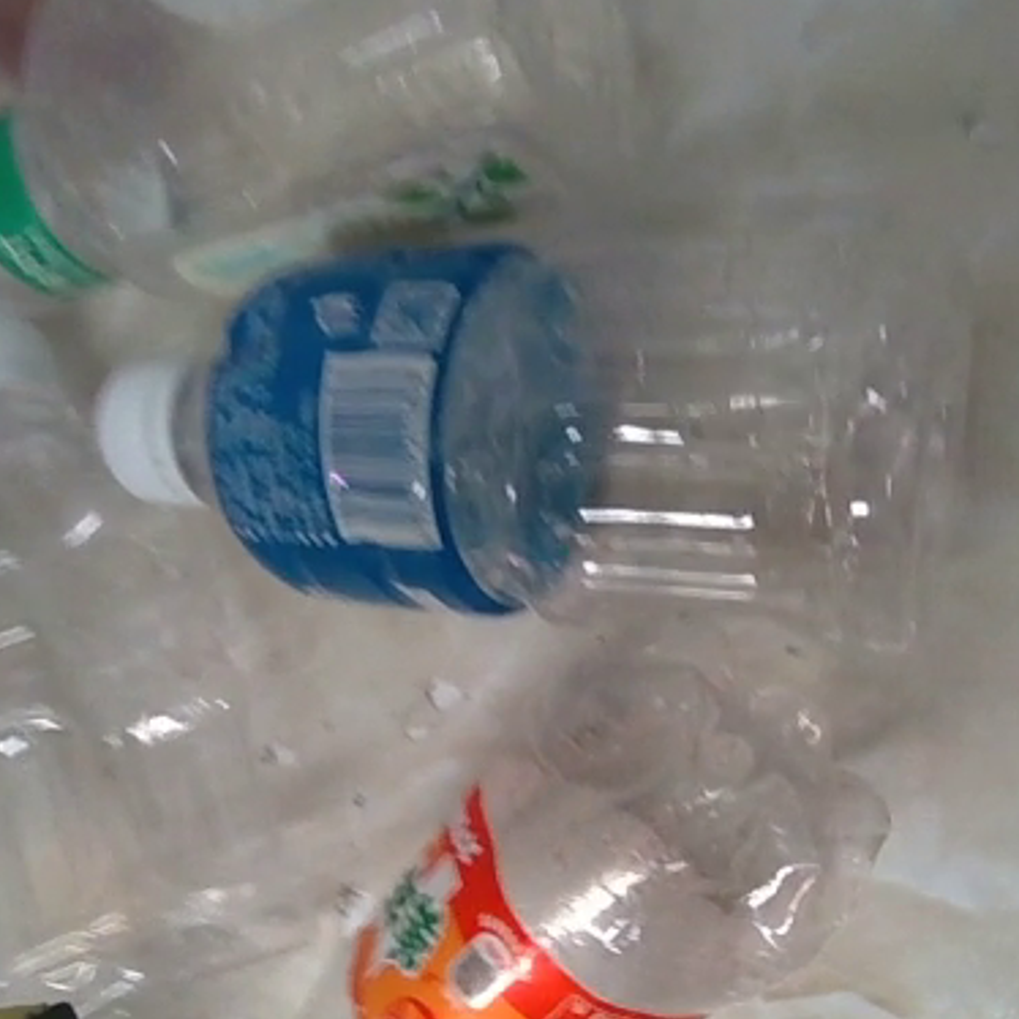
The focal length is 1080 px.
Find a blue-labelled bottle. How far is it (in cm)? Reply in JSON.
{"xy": [388, 431], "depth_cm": 16.3}
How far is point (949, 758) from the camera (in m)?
0.195
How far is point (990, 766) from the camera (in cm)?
19.2
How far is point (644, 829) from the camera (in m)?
0.158
